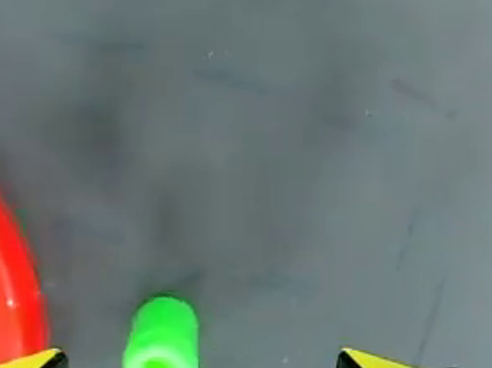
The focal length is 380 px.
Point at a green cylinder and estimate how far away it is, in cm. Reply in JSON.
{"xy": [161, 351], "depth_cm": 11.1}
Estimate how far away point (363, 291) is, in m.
0.174
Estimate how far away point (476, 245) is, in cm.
18.1
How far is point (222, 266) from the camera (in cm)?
16.7
